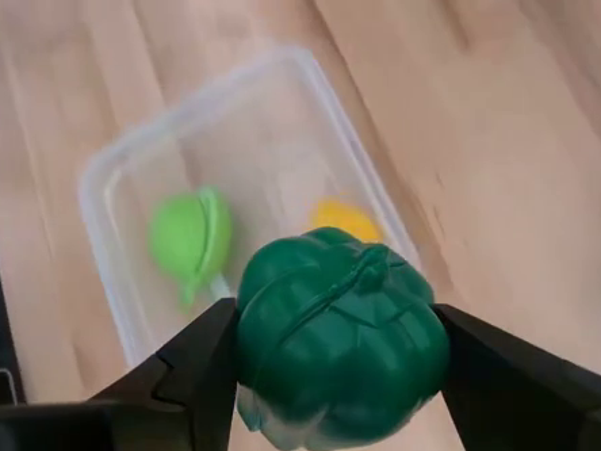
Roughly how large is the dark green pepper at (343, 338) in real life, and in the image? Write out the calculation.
Real size ≈ 4.7 cm
Endpoints: (343, 232), (343, 447)
Size in the image = 447 - 232 = 215 px
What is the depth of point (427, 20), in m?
0.301
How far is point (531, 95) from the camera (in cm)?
27.4
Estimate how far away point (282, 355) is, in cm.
8.2
